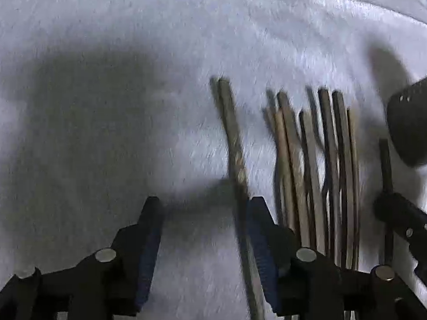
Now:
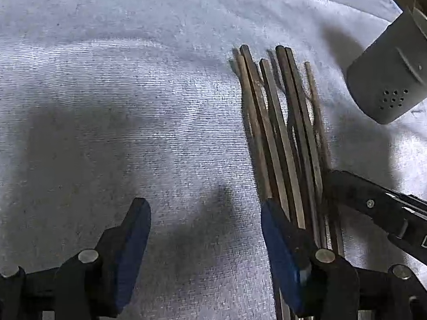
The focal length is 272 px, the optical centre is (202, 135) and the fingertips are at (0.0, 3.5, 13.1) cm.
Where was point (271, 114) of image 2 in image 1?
[307, 190]
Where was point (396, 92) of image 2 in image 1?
out of view
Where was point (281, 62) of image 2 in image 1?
[323, 113]
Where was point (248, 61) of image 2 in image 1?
[287, 117]
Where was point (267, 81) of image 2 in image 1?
[306, 142]
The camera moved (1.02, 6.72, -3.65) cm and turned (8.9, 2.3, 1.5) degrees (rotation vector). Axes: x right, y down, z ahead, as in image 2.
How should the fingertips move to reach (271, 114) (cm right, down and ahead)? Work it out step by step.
In image 1: (307, 190)
Lens distortion: small
With the camera's turn undone = (307, 190) rotated by (-8.9, -2.3, -1.5) degrees = (301, 232)
Disparity in y = 232 − 114 = 118 px
Pixels from centre = 232 − 135 = 97 px
Depth = (focal length × move down − pixels from centre × move ahead) / disparity = (272 × 6.72 − 97 × (-3.65)) / 118 = (1827.84 − (-354.05)) / 118 = 2181.89 / 118 = 18.5 cm
Right of the camera = (x − centre x) × depth / focal length = (271 − 202) × 18.5 / 272 = 4.7 cm
Down from the camera = (y − centre y) × depth / focal length = (114 − 135) × 18.5 / 272 = -1.4 cm
Offset = (right, down, depth) − fingertips = (4.7, -1.4, 18.5) − (0.0, 3.5, 13.1) = (4.7, -4.9, 5.4) cm
Between the fingers? no
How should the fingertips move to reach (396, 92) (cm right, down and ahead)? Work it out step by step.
In image 1: out of view, so can't triangulate
Depth by eye ≈ 19.6 cm
Right of the camera ≈ 17.3 cm
Down from the camera ≈ -3.8 cm
Offset = (right, down, depth) − fingertips = (17.3, -3.8, 19.6) − (0.0, 3.5, 13.1) = (17.3, -7.3, 6.5) cm
Between the fingers? no
